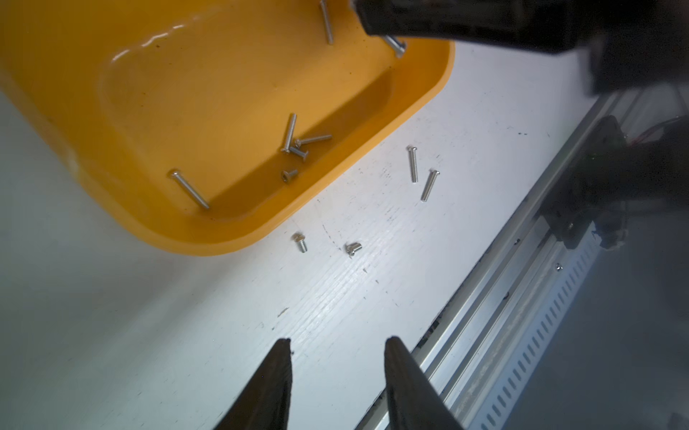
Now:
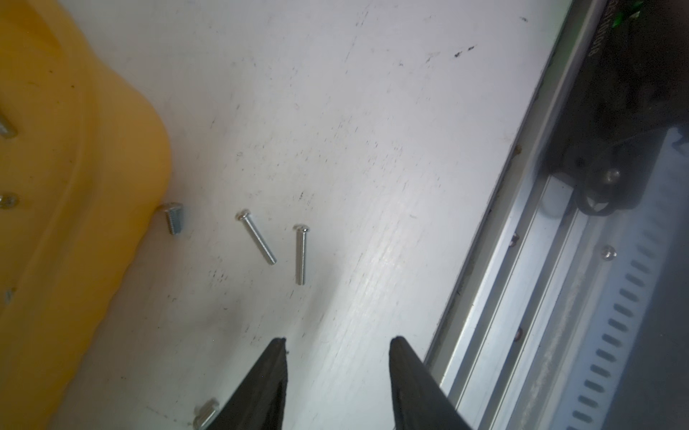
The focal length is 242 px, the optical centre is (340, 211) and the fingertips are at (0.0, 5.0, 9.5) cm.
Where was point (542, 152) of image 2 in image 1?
[540, 203]
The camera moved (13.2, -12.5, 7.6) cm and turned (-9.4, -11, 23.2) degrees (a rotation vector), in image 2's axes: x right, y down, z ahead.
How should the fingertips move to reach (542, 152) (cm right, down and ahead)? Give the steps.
In image 1: (540, 203)
Lens distortion: small
Without the rotation = (540, 203) rotated by (9.4, 11, -23.2) degrees = (612, 46)
Shift in y = 46 - 152 = -106 px
Pixels from centre = 46 - 211 = -165 px
Depth = (focal length * move down - pixels from centre * move ahead) / shift = (242 * (-12.5) - (-165) * 7.6) / (-106) = (-3025 - (-1254)) / (-106) = -1771 / (-106) = 16.7 cm
Right of the camera ~ 14.0 cm
Down from the camera ~ -3.9 cm
Offset = (right, down, depth) - fingertips = (14.0, -3.9, 16.7) - (0.0, 5.0, 9.5) = (14.0, -8.9, 7.2) cm
Would closing now pinch that exact spot? no
